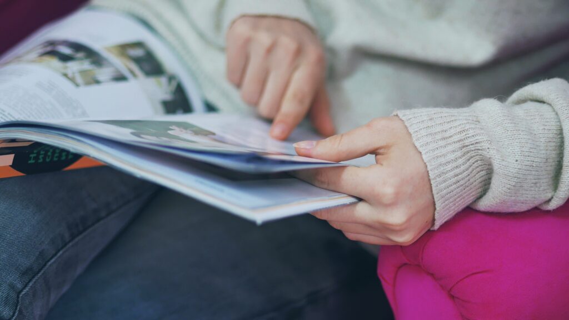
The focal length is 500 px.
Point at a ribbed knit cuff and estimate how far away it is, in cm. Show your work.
Location: (451, 156)
Opposite edges: (436, 109), (465, 207)
Size in pixels = √((465 - 436)² + (207 - 109)²) = 102 px
Real size ≈ 8.0 cm
Distance from the camera = focal length × real size / size in pixels = 500 × 8.0 / 102 = 39.2 cm
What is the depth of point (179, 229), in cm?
54.3
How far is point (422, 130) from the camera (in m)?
0.383
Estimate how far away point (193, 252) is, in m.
0.514
